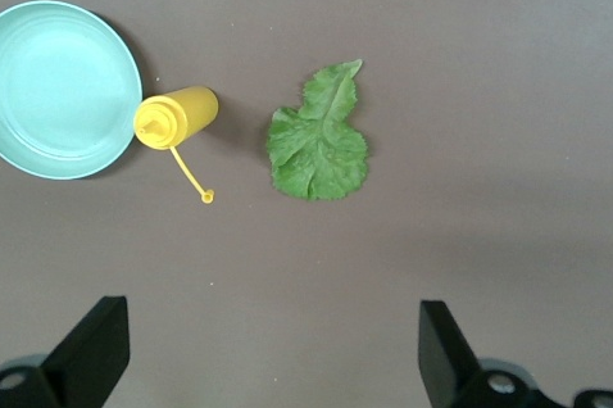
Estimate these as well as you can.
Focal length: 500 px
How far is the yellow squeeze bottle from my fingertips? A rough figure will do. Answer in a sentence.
Distance is 28 cm.
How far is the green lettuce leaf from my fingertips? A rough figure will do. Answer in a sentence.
Distance is 41 cm.
